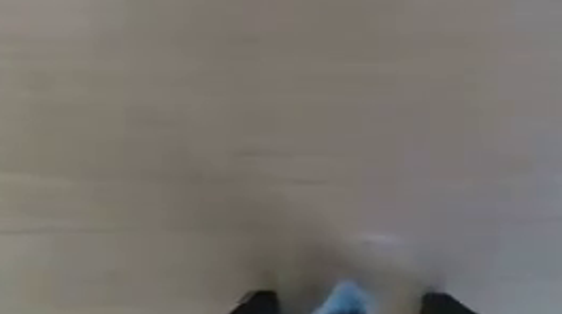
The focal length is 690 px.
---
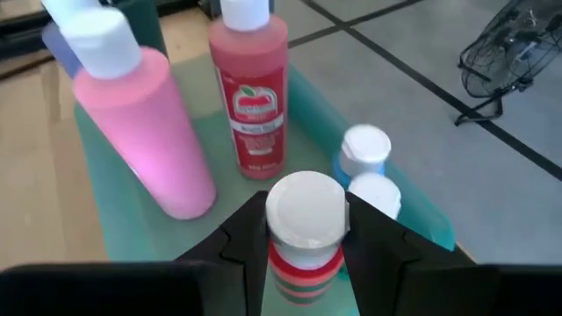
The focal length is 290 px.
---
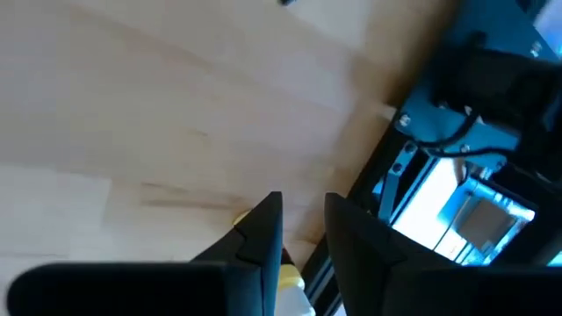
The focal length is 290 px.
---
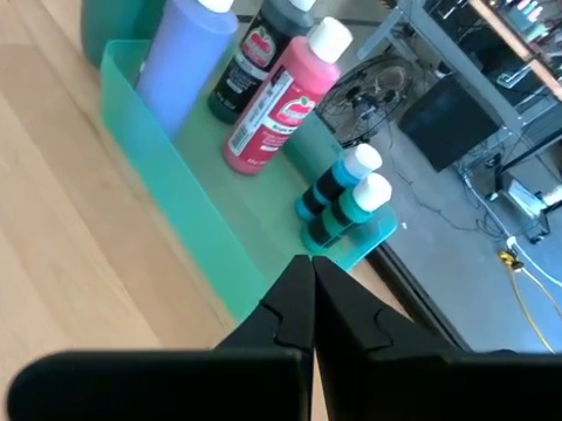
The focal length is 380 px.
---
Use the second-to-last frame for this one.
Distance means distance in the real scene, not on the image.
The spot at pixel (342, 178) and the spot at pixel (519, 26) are 19 cm apart.
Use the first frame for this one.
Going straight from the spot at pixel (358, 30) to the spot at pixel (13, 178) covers 5 cm.
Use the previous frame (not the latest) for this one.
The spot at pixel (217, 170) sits 22 cm from the camera.
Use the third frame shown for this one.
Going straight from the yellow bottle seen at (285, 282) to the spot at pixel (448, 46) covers 21 cm.
